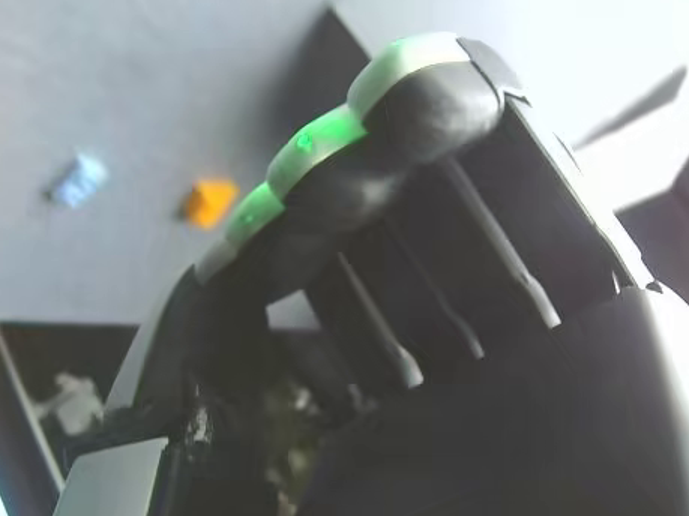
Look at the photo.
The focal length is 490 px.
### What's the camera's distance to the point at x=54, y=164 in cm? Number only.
32.7

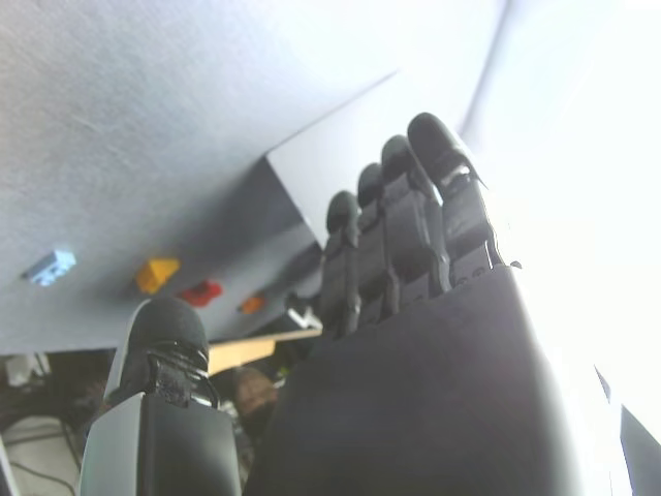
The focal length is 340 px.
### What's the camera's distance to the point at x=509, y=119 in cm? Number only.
40.6

